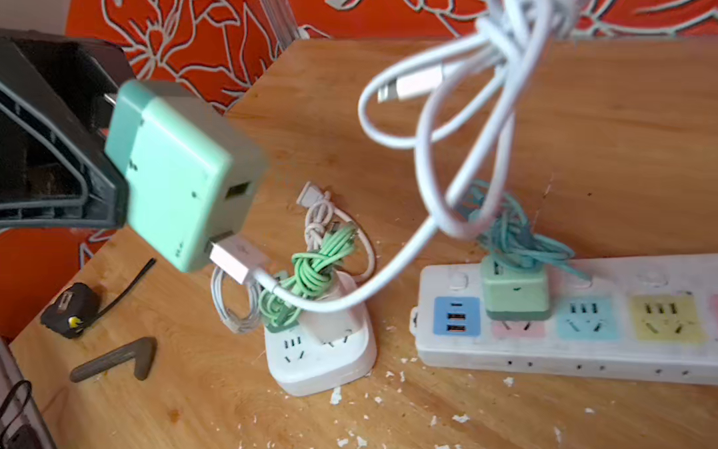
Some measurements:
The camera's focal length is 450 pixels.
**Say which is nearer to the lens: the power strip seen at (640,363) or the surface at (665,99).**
The power strip seen at (640,363)

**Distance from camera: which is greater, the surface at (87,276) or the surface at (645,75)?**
The surface at (87,276)

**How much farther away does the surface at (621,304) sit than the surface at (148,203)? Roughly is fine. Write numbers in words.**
Twenty-three centimetres

